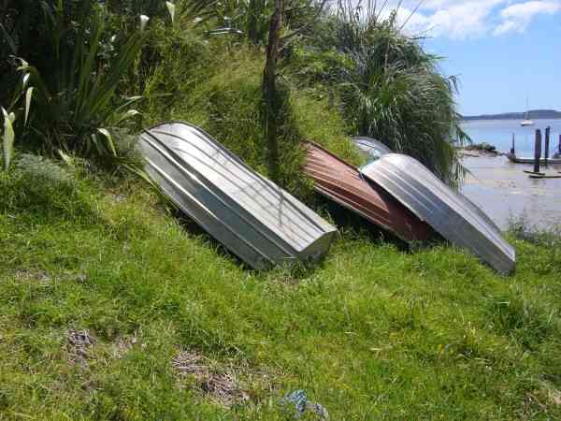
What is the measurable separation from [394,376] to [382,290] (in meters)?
1.02

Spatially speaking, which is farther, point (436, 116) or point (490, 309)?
point (436, 116)

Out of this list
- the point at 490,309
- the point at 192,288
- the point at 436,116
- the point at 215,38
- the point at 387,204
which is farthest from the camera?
the point at 436,116

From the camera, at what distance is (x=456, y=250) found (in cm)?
523

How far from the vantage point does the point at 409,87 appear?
957 cm

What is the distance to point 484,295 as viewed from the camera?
4.61m

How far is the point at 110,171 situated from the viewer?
4484mm

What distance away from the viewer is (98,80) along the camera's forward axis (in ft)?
14.9

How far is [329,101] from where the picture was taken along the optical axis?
28.5 feet

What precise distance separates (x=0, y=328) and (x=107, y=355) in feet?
1.50

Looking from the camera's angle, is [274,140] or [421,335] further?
[274,140]

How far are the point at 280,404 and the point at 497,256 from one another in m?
3.18

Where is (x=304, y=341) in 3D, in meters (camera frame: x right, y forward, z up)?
(0.13, 3.45, -0.72)

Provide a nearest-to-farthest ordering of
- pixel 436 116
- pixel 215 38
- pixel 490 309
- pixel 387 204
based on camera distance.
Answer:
pixel 490 309 < pixel 387 204 < pixel 215 38 < pixel 436 116

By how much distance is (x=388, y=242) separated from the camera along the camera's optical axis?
5.52m

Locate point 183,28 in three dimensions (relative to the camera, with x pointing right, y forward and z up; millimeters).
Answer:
(-1009, 6531, 1896)

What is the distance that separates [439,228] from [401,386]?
7.65 feet

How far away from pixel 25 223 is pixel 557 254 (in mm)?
4702

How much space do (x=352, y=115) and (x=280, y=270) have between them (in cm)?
524

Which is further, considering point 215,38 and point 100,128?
point 215,38

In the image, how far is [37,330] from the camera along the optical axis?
2.71 m

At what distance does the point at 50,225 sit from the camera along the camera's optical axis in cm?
351

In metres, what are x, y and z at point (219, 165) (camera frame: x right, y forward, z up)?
(-0.45, 4.64, 0.34)
